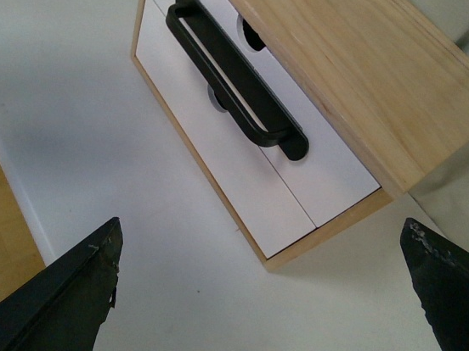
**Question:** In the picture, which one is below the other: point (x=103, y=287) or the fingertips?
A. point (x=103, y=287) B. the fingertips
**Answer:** A. point (x=103, y=287)

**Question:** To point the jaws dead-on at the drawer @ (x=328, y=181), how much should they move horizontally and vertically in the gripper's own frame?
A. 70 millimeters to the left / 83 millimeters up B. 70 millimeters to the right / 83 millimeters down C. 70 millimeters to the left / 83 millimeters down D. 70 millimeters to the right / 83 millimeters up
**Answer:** B. 70 millimeters to the right / 83 millimeters down

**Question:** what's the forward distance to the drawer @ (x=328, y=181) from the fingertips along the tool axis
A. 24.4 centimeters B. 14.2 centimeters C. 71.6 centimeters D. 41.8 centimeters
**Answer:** B. 14.2 centimeters

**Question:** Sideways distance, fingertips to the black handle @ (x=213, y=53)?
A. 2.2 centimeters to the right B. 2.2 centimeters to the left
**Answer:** B. 2.2 centimeters to the left

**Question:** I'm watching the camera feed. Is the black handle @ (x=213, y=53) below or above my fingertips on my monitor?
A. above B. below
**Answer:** A. above

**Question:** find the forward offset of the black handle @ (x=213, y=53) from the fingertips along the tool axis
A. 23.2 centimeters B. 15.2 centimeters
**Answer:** A. 23.2 centimeters

